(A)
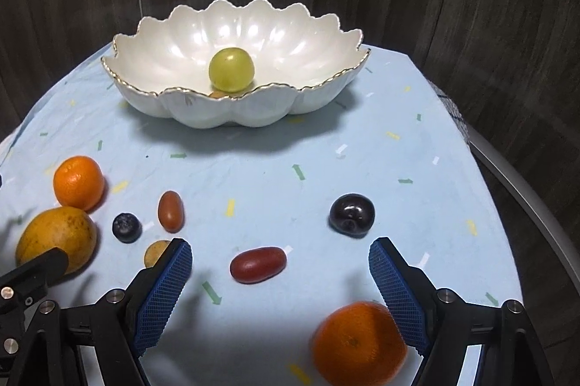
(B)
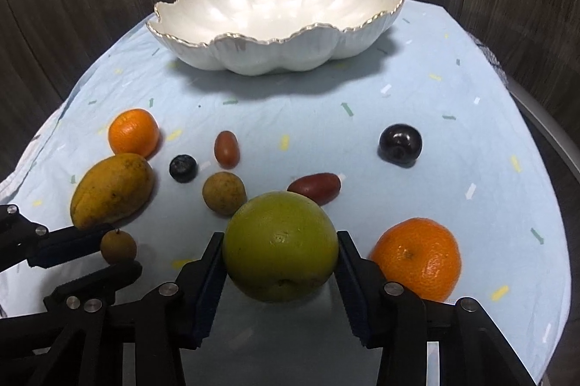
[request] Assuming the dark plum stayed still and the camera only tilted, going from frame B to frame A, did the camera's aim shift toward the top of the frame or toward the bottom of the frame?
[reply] toward the top of the frame
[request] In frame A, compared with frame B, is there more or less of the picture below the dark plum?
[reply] less
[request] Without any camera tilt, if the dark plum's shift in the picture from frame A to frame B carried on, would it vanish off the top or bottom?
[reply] top
